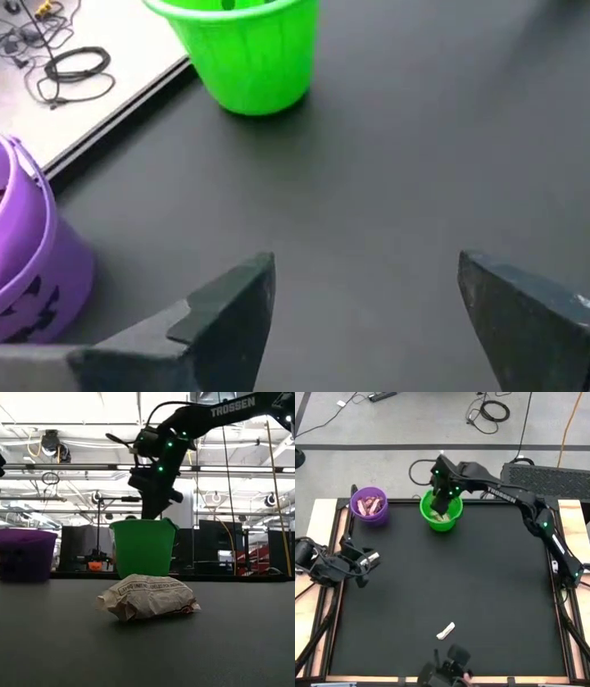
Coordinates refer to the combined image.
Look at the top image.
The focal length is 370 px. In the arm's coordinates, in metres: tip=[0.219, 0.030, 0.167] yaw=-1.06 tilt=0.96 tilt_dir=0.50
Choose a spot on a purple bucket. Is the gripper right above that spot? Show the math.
Purple bucket: pixel (9, 250)
Where the gripper would land: (342, 382)
Error right in the image ≈ -0.196 m
Error up in the image ≈ 0.054 m
Image right, in the arm's axes = (cos(yaw), sin(yaw)) = (cos(-1.06), sin(-1.06)) = (0.489, -0.872)
Image up, in the arm's axes = (-sin(yaw), cos(yaw)) = (0.872, 0.489)
Move = error right × image right + error up × image up = -0.196 × (0.489, -0.872) + 0.054 × (0.872, 0.489) = (-0.049, 0.197) m
New position = tip + move = (0.219, 0.030) + (-0.049, 0.197) = (0.170, 0.227) m
Distance to move = √((-0.049)² + 0.197²) = 0.203 m
Lined up (within 0.02 m)? 0.203 ≥ 0.02, so no
